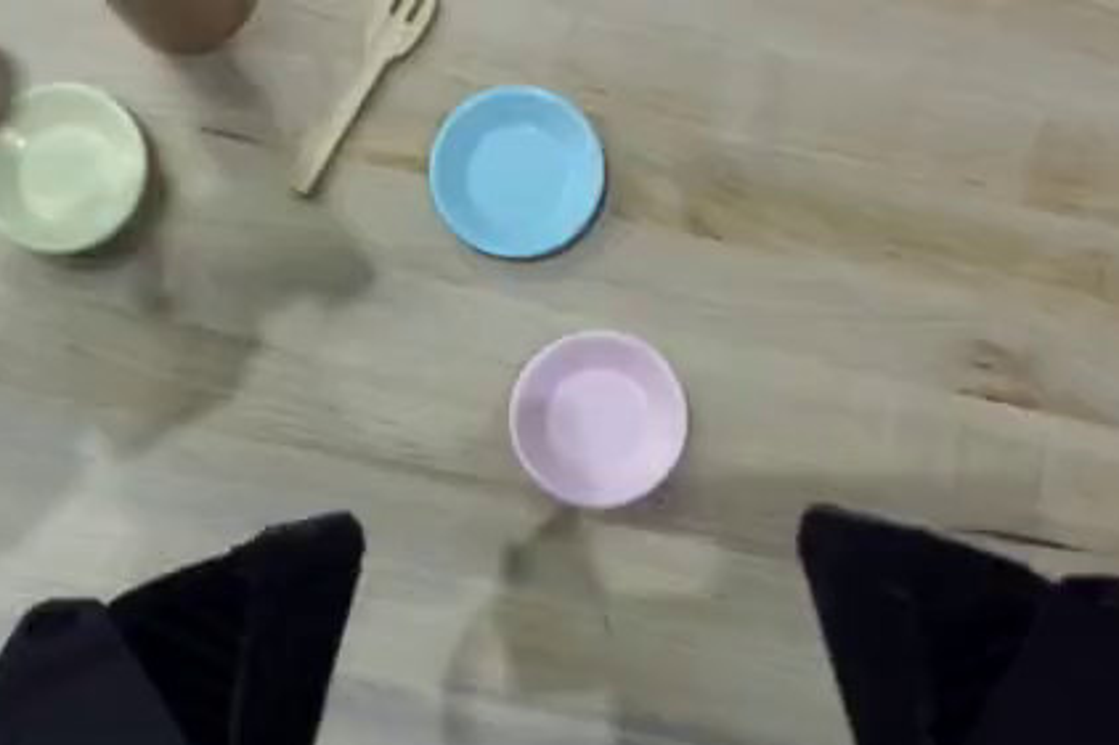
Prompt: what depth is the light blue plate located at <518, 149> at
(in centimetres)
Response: 44.1 cm

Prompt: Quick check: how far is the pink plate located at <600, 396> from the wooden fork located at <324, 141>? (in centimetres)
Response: 17.3 cm

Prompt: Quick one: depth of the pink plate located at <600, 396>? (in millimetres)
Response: 431 mm

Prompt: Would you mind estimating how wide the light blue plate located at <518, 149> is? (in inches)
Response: 3.0 in

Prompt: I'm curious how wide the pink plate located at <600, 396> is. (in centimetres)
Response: 7.8 cm

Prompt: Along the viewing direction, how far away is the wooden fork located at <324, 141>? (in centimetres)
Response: 44.5 cm

